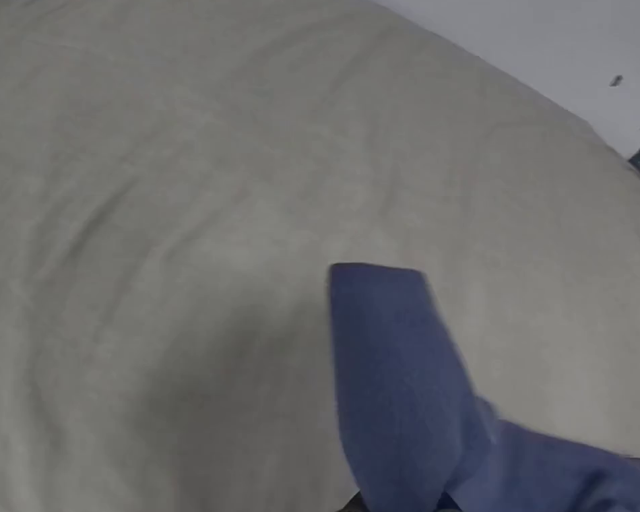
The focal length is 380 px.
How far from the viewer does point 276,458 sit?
0.639 ft

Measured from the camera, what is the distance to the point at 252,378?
0.724 feet

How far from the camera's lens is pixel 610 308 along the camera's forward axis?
14.87 inches

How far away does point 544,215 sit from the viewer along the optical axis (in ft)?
1.440

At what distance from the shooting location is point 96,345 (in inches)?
8.06

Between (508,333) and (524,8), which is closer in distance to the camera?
(508,333)

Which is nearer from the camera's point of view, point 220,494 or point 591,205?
point 220,494

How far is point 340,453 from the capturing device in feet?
0.675

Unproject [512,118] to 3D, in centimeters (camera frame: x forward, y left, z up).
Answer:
(62.6, -33.9, 27.0)

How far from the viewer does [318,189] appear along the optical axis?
33.1cm

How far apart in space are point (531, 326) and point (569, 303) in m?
0.084

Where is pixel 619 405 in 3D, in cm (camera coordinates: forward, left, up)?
(29.2, -31.2, -15.0)

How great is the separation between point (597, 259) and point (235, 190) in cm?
46.5

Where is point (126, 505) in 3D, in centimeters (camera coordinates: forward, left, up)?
(15.7, 10.9, -12.1)

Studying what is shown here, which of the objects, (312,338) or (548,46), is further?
(548,46)

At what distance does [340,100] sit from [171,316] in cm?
32.0

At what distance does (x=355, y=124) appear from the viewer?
0.410 metres

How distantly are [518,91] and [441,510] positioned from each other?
955mm

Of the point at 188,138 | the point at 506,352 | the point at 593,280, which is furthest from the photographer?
the point at 593,280

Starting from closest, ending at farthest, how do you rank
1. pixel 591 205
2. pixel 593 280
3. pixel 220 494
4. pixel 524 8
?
pixel 220 494 → pixel 593 280 → pixel 591 205 → pixel 524 8

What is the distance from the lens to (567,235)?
43.5cm

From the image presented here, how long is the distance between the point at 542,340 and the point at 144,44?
56.0cm

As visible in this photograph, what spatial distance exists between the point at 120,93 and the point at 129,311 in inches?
9.71
